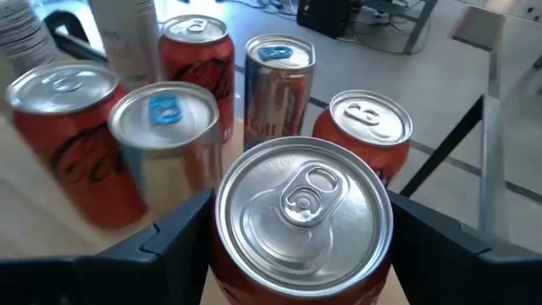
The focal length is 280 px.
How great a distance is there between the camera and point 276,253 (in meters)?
0.078

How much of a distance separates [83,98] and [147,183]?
0.065 meters

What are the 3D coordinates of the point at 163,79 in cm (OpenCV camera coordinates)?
(-10.1, -6.7, 24.5)

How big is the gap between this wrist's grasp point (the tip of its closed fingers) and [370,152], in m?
0.069

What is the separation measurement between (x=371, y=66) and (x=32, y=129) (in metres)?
2.527

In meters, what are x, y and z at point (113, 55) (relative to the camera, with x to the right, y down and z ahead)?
(-0.161, -0.098, 0.270)

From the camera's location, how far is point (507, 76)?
8.252 feet

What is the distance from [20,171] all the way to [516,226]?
6.270 feet

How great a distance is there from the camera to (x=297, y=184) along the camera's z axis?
0.290 feet

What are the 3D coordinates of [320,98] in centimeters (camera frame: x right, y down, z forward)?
(32.2, -39.5, 197.0)

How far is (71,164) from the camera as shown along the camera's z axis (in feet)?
0.536

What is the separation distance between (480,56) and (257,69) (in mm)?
3415

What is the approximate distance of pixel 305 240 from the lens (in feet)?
0.263

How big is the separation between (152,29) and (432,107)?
87.49 inches

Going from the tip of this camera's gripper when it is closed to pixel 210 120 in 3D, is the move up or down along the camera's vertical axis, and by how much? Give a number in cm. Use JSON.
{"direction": "up", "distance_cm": 3.5}

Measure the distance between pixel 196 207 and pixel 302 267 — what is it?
36 millimetres

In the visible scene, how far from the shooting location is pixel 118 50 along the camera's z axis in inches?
10.44

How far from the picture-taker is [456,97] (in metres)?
2.183

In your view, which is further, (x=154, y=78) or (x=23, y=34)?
(x=154, y=78)

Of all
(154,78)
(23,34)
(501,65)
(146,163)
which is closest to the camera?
(146,163)

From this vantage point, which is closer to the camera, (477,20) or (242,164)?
(242,164)

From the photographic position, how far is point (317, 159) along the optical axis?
9.7 cm

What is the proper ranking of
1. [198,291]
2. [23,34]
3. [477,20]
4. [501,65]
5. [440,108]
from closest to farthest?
[198,291], [23,34], [440,108], [501,65], [477,20]

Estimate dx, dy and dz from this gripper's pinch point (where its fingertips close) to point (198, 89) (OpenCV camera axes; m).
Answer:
(-0.053, -0.054, 0.043)

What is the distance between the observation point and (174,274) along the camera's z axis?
0.212ft

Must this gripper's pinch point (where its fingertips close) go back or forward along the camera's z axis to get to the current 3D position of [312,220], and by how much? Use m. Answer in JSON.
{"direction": "back", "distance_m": 0.027}

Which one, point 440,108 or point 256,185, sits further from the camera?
point 440,108
